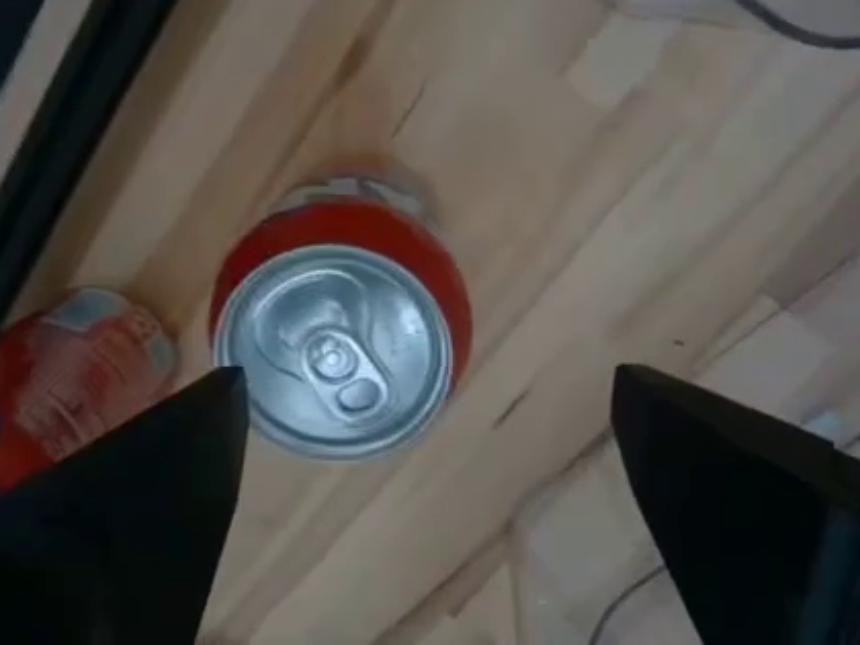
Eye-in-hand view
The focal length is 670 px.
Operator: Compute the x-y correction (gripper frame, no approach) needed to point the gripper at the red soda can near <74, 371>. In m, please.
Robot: Left by 0.105m; down by 0.046m
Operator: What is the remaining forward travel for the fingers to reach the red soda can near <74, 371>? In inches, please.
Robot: ~3.8in
